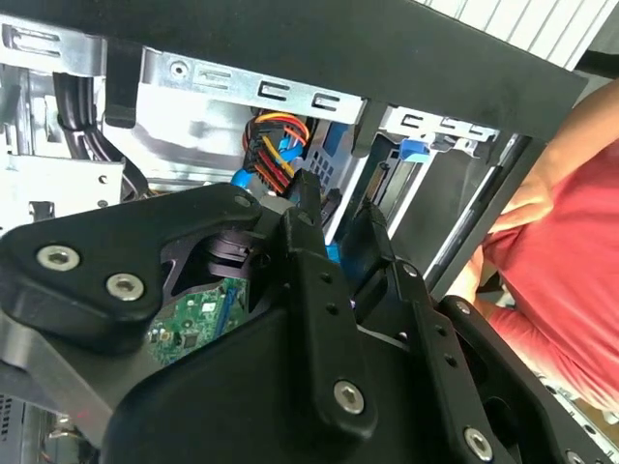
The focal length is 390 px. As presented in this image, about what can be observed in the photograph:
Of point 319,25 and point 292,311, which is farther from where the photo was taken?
point 319,25

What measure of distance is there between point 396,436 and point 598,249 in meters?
0.764

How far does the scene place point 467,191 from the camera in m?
0.239

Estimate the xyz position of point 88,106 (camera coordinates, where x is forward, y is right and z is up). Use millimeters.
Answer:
(137, -79, 45)

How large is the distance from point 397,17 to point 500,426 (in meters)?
0.131

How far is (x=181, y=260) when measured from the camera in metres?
0.095

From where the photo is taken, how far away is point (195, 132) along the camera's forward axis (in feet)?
1.016

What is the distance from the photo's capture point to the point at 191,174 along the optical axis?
33.0 cm

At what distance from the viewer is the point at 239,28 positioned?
116 mm

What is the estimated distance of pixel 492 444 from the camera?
2.61 inches

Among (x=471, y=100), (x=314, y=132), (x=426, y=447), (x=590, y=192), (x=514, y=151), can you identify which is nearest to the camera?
(x=426, y=447)

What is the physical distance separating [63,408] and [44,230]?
0.103ft

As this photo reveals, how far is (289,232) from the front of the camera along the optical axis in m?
0.109

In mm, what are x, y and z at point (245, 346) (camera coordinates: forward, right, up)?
(72, -12, -22)

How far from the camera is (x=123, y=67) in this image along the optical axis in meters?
0.111

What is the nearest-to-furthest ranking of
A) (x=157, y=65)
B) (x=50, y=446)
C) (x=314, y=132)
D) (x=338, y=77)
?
1. (x=157, y=65)
2. (x=338, y=77)
3. (x=314, y=132)
4. (x=50, y=446)

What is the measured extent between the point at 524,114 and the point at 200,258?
0.179 m

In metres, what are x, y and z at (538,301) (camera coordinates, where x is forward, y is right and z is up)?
(0.743, 0.450, -0.139)

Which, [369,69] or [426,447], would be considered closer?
[426,447]

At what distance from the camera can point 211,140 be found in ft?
1.048

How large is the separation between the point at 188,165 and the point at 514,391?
0.293 metres

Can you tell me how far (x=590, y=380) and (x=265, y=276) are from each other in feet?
2.797

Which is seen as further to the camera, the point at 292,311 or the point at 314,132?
the point at 314,132
